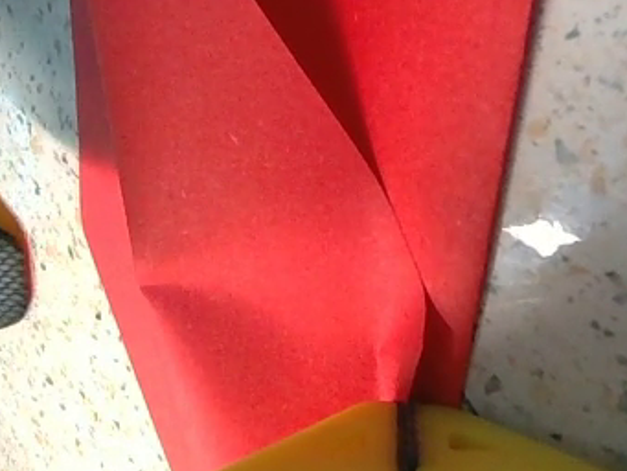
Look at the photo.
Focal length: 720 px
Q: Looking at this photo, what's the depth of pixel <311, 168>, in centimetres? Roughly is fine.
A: About 9 cm.
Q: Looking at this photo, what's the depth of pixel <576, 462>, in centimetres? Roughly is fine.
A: About 7 cm.
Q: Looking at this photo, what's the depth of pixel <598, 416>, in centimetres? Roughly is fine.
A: About 7 cm.
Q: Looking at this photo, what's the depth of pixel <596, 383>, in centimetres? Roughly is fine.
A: About 7 cm.
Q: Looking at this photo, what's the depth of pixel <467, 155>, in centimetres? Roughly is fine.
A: About 7 cm.
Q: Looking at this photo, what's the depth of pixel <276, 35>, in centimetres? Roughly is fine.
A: About 9 cm.
